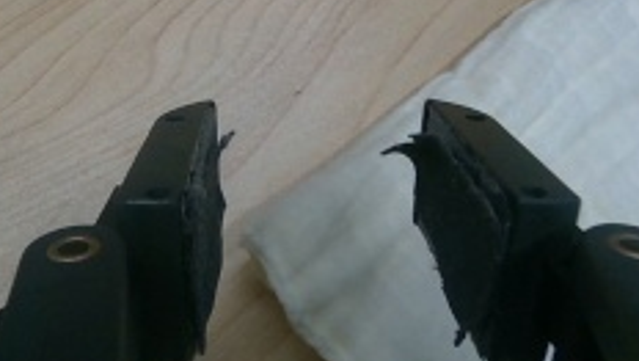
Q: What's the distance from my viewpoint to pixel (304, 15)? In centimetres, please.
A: about 15.6 cm
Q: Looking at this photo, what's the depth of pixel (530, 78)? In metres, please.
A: about 0.156 m
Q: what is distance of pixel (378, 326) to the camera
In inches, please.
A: about 5.0 in
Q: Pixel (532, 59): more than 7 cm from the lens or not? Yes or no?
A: yes
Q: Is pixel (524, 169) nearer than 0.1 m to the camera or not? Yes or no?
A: yes
